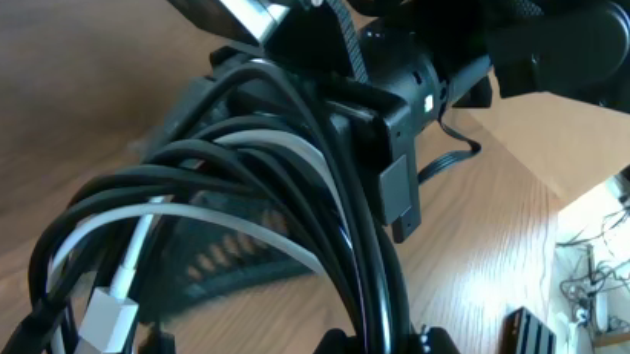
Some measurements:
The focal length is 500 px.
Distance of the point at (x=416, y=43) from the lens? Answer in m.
Roughly 0.21 m
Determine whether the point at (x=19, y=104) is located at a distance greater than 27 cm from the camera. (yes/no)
Yes
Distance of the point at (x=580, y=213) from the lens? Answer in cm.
Roughly 296 cm
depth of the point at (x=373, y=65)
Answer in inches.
Roughly 8 in
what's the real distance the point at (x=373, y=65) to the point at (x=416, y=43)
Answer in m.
Roughly 0.03 m
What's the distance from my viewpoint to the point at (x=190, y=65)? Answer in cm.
Roughly 56 cm
